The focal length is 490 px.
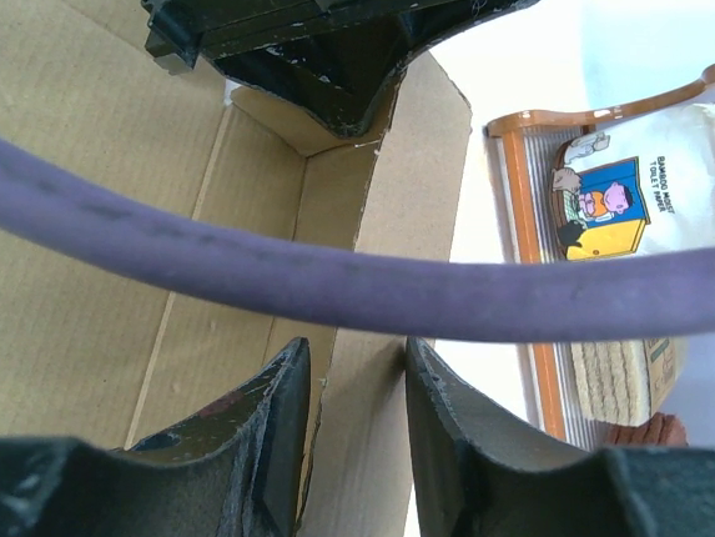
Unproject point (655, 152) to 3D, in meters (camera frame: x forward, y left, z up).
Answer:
(0.341, -0.212, 0.082)

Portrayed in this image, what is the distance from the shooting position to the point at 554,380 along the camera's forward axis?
375 millimetres

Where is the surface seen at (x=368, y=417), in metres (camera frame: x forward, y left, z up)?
(0.136, -0.003, -0.042)

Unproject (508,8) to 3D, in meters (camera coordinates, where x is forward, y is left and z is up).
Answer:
(0.111, -0.034, 0.059)

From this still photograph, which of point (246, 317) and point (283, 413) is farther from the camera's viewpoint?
point (246, 317)

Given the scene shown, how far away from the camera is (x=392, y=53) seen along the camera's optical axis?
0.487 ft

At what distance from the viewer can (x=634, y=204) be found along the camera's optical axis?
1.162ft

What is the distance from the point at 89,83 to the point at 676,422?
0.512m

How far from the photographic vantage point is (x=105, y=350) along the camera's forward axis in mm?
174

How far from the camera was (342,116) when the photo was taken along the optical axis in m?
0.186

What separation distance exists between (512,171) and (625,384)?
7.82 inches

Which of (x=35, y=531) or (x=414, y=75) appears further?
(x=414, y=75)

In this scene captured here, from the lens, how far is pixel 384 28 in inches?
5.61

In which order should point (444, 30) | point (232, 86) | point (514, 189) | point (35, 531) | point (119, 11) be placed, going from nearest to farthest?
point (35, 531), point (444, 30), point (119, 11), point (232, 86), point (514, 189)

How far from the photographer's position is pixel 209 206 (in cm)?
20.7

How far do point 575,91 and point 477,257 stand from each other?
0.929 ft

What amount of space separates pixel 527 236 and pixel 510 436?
305mm

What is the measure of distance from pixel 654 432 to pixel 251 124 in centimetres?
43.6

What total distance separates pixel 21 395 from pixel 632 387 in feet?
1.334

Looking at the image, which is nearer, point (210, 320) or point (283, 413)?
point (283, 413)

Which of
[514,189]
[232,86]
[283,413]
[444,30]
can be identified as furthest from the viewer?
[514,189]

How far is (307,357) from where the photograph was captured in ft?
0.432

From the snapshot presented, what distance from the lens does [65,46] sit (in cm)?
17.3
